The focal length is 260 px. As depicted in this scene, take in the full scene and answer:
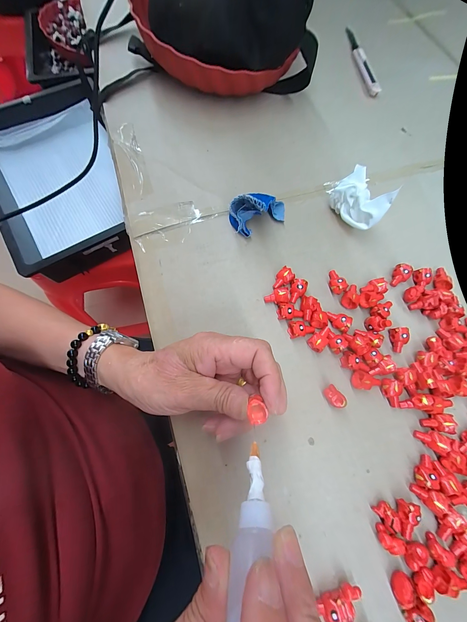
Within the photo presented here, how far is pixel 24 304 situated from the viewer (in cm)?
24.8

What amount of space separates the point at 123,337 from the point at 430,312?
0.303 m

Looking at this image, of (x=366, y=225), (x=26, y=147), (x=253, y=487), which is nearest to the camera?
(x=253, y=487)

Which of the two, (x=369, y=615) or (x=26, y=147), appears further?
(x=26, y=147)

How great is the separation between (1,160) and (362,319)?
0.869 metres

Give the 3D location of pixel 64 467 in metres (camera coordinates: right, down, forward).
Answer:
(-0.138, 0.128, 0.211)

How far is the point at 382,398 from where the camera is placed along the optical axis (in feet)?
0.799

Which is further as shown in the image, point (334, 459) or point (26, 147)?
point (26, 147)

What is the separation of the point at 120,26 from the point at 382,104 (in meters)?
0.426

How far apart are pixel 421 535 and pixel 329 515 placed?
7.2 cm

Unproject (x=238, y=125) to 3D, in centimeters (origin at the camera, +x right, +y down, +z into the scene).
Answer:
(0.7, -26.0, 36.4)

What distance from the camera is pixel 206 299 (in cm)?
26.8

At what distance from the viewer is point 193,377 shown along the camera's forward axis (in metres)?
0.183

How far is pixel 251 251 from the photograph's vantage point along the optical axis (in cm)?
28.8

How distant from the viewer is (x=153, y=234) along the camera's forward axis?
0.296 metres

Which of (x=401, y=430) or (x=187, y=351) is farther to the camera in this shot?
(x=401, y=430)

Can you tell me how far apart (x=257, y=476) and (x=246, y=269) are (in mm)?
194

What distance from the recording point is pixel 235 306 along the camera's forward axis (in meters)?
0.268

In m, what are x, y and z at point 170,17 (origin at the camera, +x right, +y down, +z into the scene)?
(-0.086, -0.399, 0.352)

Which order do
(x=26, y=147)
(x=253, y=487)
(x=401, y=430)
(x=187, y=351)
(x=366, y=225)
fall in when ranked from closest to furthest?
(x=253, y=487) → (x=187, y=351) → (x=401, y=430) → (x=366, y=225) → (x=26, y=147)

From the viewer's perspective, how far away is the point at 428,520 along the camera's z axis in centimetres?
21.2

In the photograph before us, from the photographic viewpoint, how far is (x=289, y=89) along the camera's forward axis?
38.2 cm

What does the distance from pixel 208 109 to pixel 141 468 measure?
447 millimetres
